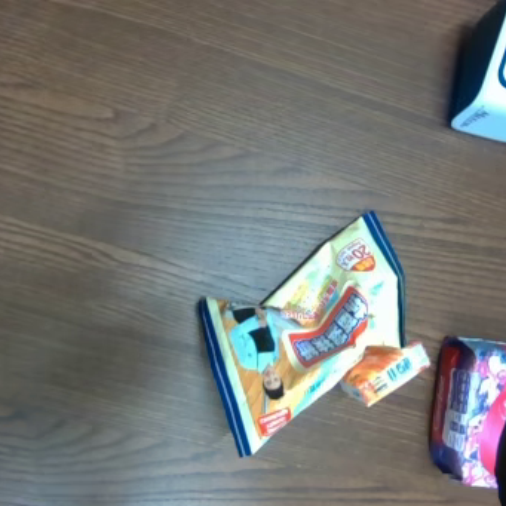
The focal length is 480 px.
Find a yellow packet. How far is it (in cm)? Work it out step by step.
Location: (285, 343)
Endpoints: (217, 382), (404, 283)
Apparent span = √((404 - 217)² + (382 - 283)²) = 212 px
Physical span ≈ 19.9 cm
Depth = focal length × physical span / apparent span = 480 × 19.9 / 212 = 45.1 cm
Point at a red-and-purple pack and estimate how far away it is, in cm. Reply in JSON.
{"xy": [499, 379], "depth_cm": 44.0}
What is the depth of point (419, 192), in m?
0.498
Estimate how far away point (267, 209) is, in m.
0.470
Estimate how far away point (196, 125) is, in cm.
46.1
